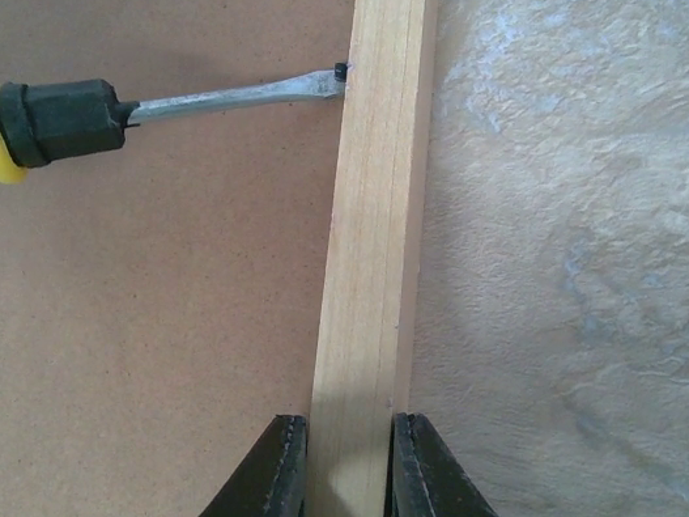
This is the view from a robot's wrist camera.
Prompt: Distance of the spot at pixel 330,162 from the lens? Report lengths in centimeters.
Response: 11.4 cm

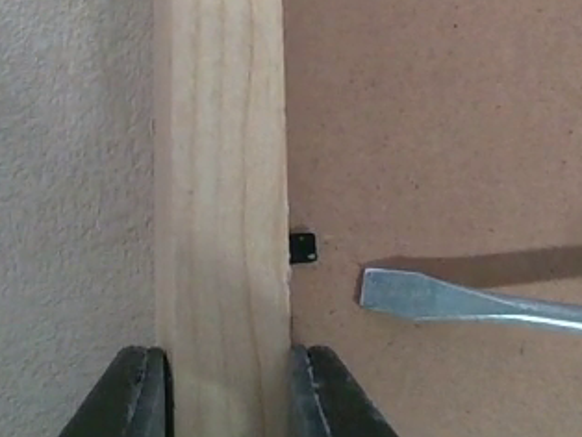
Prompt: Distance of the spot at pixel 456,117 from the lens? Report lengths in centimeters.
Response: 11.2 cm

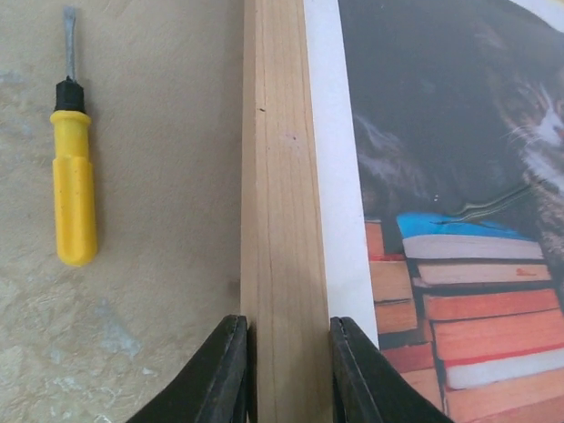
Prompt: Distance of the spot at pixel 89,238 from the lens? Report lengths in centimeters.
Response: 18.3 cm

